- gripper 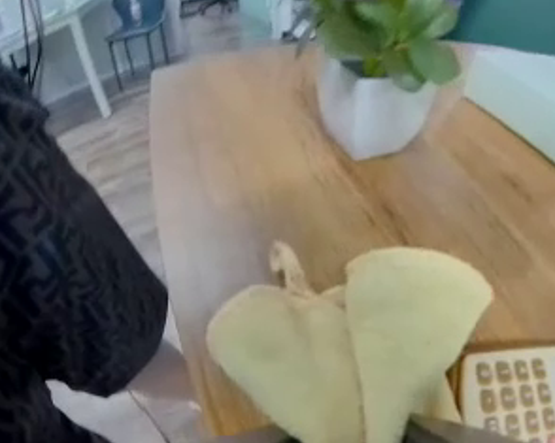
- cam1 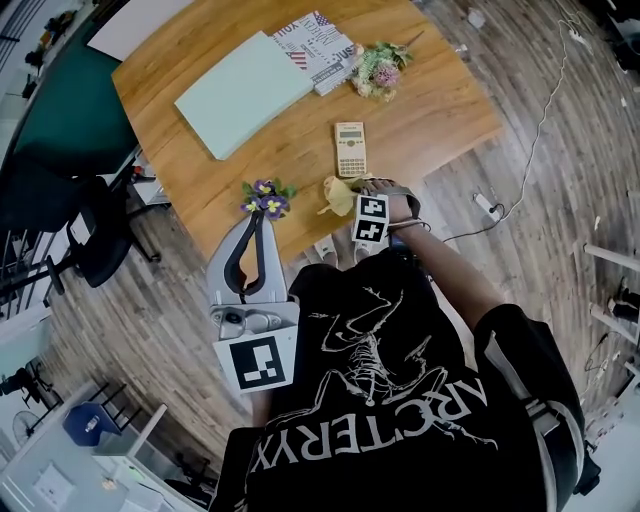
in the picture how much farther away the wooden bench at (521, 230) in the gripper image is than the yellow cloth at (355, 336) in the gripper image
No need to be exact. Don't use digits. nine centimetres
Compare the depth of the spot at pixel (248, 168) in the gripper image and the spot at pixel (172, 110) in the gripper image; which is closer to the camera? the spot at pixel (248, 168) in the gripper image
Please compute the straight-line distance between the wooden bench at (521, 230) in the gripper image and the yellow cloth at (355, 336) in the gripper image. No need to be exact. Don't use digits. eighteen centimetres
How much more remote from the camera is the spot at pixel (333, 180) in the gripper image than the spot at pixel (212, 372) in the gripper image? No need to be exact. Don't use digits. seven centimetres
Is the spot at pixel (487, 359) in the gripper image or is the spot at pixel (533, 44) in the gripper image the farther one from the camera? the spot at pixel (533, 44) in the gripper image
